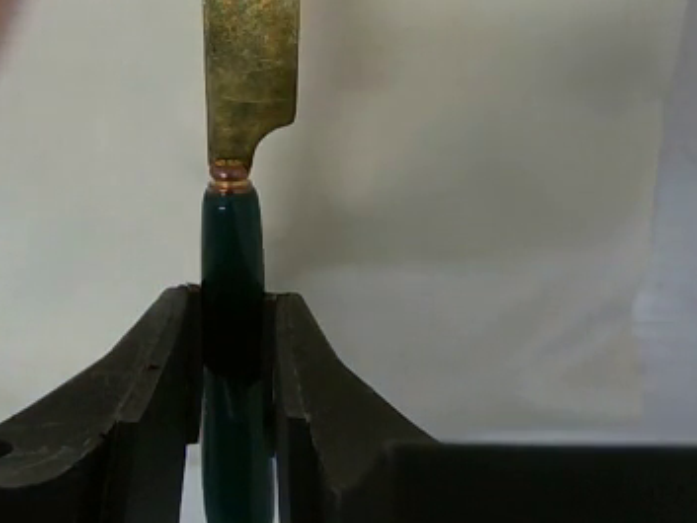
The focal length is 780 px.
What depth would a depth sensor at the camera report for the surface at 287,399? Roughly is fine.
93 millimetres
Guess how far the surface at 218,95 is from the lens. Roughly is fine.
125 millimetres
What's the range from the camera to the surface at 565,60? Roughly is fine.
164 millimetres
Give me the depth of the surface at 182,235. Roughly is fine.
181 millimetres
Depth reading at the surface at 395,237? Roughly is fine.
180 millimetres
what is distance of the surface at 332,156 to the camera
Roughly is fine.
172 millimetres
